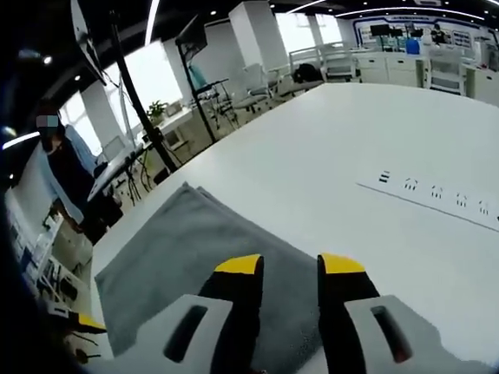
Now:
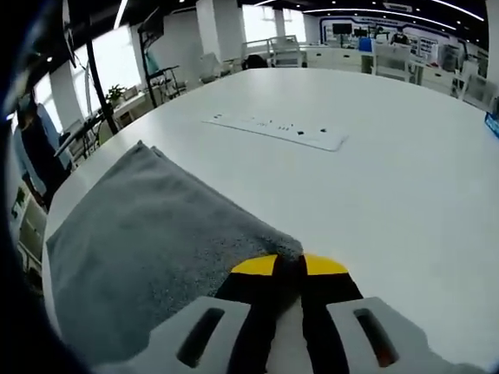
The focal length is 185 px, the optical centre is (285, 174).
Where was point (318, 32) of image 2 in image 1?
[354, 35]
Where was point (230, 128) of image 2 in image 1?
[426, 209]
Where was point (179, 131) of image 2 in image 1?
[328, 202]
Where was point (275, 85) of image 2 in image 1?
[400, 116]
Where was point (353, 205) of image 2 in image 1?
out of view
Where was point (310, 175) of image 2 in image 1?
out of view
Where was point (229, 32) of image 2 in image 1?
[269, 41]
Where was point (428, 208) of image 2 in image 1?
out of view
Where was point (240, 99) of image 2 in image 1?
[381, 140]
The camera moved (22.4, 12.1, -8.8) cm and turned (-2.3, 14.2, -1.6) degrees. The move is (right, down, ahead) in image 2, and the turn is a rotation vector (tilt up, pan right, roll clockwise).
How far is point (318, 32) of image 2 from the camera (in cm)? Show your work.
Match in image 1: (354, 35)
Lens distortion: too large to triangulate
Estimated depth ≈ 506.9 cm
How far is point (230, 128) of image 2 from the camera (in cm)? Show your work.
Match in image 1: (426, 209)
Lens distortion: too large to triangulate
Estimated depth ≈ 30.8 cm
